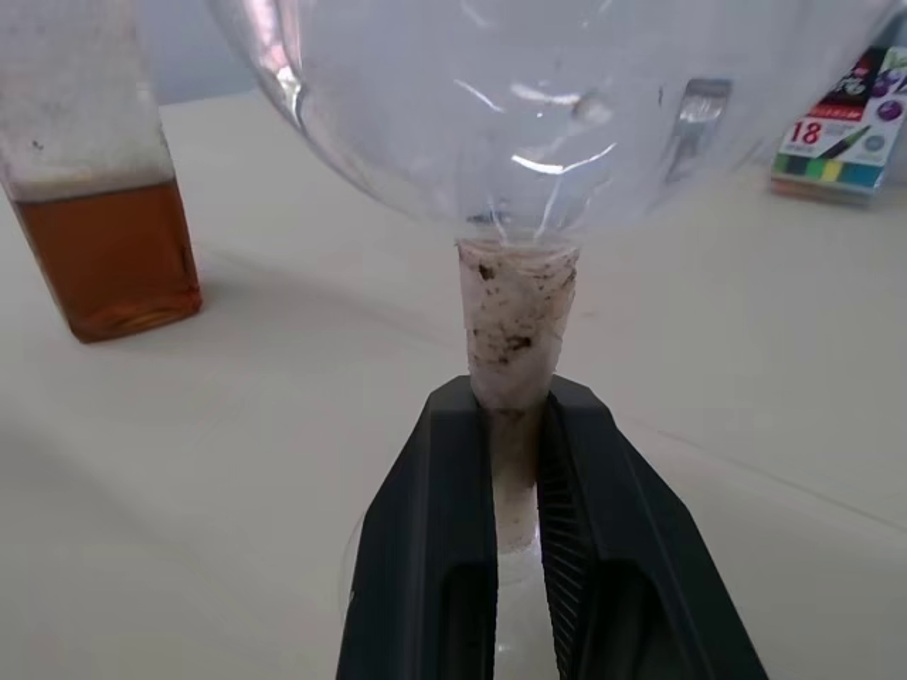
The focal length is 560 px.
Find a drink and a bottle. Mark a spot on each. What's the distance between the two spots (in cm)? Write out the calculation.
Drink: at (131, 296), depth: about 22.6 cm
Bottle: at (87, 170), depth: about 19.8 cm
Difference across the image: about 4.3 cm
Depth difference = 22.6 - 19.8 = 2.8 cm
Straight-line distance = sqrt(difference across the image^2 + depth difference^2) = sqrt(4.3^2 + 2.8^2) = 5.1 cm
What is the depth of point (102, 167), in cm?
20.1
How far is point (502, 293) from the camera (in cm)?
6.8
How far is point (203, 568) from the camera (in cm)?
13.4
